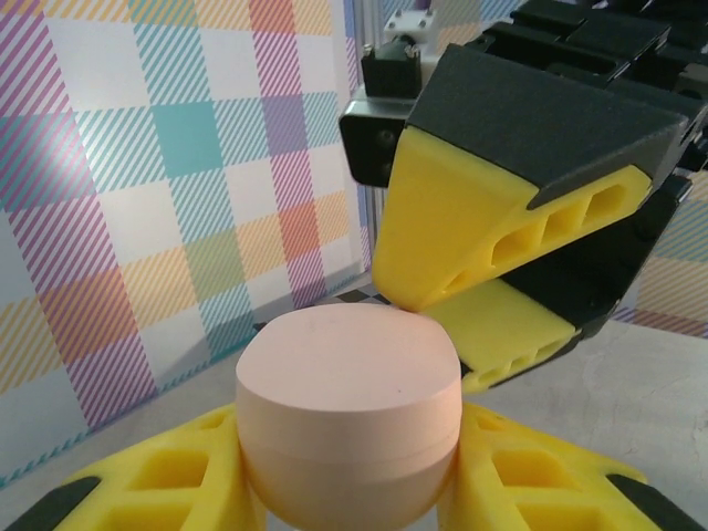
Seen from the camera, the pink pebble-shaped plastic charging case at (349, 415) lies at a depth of 6.0 cm.
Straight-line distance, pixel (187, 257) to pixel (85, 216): 13.8 cm.
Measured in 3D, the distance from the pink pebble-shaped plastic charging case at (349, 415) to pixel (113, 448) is 51.0 cm.
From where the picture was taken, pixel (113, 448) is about 46.6 cm away.
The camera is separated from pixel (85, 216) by 48.1 cm.
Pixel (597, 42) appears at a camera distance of 10.9 cm.
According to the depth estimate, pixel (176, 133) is 55.0 cm from the camera.
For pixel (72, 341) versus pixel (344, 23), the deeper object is pixel (344, 23).
